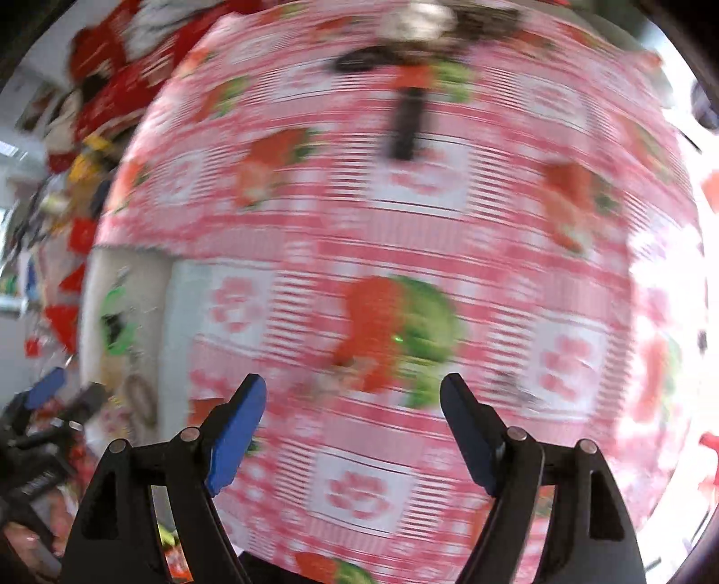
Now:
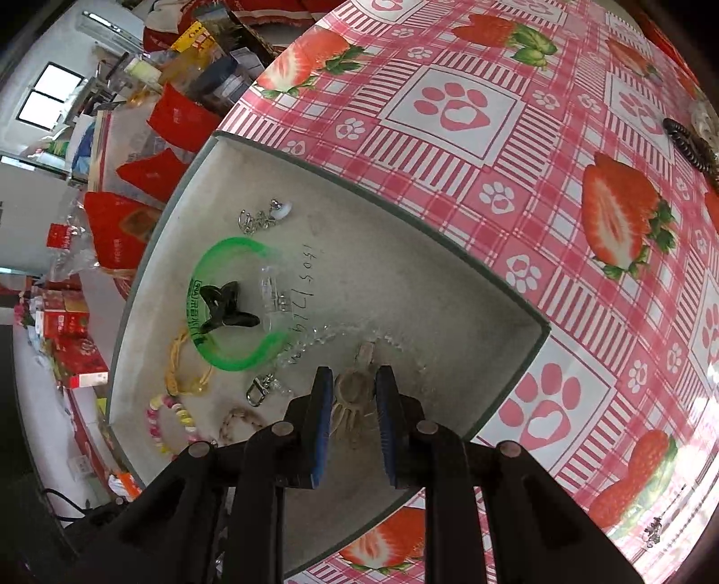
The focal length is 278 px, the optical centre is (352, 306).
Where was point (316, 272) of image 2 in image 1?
[139, 290]
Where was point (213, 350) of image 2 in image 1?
[115, 349]
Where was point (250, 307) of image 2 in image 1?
[123, 320]
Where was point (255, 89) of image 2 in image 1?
[106, 214]
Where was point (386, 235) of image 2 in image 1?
[153, 260]
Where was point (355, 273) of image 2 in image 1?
[149, 283]
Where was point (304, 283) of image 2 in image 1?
[136, 297]
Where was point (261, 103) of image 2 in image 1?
[112, 219]
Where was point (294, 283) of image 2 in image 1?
[133, 300]
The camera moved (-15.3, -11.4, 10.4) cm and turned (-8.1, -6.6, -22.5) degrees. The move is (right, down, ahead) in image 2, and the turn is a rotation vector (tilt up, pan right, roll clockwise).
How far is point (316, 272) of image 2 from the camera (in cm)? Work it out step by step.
In image 1: (139, 290)
Lens distortion: too large to triangulate
Depth by eye ≈ 14.1 cm
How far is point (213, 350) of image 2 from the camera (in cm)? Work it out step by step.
In image 1: (115, 349)
Lens distortion: too large to triangulate
Depth by eye ≈ 15.3 cm
